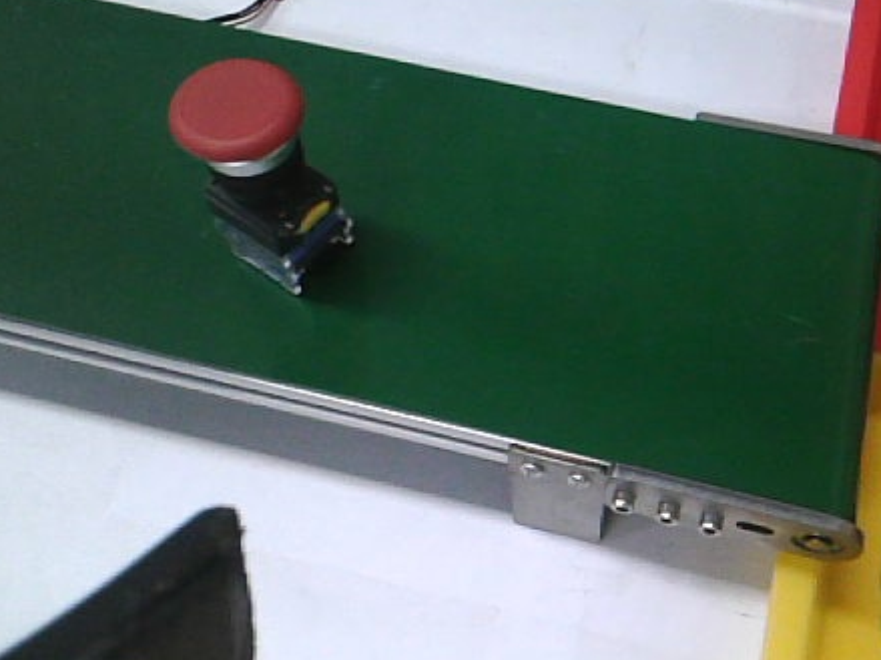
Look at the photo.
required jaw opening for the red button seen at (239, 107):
4 centimeters.
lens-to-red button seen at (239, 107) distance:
30 centimeters.
